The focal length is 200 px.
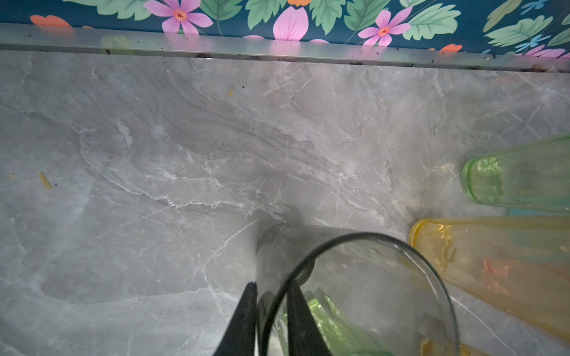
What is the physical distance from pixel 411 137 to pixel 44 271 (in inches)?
16.07

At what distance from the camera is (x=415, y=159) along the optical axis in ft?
0.837

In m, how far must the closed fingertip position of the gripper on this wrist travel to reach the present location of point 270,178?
0.136

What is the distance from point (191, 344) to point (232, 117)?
0.216 metres

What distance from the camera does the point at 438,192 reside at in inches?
10.12

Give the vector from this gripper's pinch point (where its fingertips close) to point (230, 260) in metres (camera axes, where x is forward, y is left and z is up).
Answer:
(0.110, 0.044, -0.026)

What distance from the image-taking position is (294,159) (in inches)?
8.90

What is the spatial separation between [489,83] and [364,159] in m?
0.232

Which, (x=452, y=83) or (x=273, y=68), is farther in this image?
(x=452, y=83)

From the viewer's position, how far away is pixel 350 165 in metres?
0.238

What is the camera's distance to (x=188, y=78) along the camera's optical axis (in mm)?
214

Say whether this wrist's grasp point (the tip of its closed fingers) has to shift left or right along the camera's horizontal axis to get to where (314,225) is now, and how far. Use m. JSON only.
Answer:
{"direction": "right", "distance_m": 0.046}

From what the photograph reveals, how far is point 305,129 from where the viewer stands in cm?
23.2

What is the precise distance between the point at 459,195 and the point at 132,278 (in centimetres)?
39.0

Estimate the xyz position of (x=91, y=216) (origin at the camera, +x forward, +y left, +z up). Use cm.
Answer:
(18.7, 17.0, -3.2)

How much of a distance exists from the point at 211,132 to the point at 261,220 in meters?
0.103

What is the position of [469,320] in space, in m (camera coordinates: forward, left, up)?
(0.247, -0.242, -0.162)

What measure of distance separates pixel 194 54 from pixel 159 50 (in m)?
0.038

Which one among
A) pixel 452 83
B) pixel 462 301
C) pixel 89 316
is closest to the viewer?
pixel 89 316

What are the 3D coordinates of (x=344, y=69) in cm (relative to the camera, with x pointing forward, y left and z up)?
(24.8, -8.8, 12.8)

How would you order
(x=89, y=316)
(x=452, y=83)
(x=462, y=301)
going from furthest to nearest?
1. (x=452, y=83)
2. (x=462, y=301)
3. (x=89, y=316)

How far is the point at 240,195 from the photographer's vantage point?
21.2 centimetres

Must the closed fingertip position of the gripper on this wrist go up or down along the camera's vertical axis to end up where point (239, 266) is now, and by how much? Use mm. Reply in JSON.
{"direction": "down", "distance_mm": 32}

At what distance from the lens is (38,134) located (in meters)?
0.185

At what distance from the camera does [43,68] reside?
0.190 m

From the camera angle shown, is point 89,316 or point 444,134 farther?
point 444,134

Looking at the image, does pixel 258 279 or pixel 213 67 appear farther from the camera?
pixel 213 67
